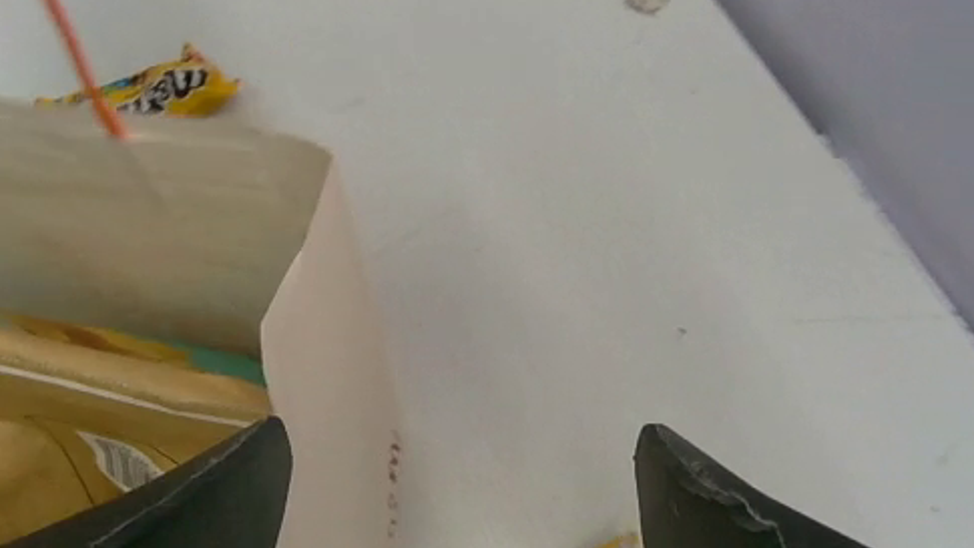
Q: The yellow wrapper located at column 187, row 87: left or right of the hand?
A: Left.
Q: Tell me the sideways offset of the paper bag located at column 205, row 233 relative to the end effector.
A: Left 3.6 inches.
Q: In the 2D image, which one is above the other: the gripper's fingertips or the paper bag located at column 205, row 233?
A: The paper bag located at column 205, row 233.
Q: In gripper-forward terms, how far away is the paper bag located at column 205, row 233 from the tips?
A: Around 4.7 inches.
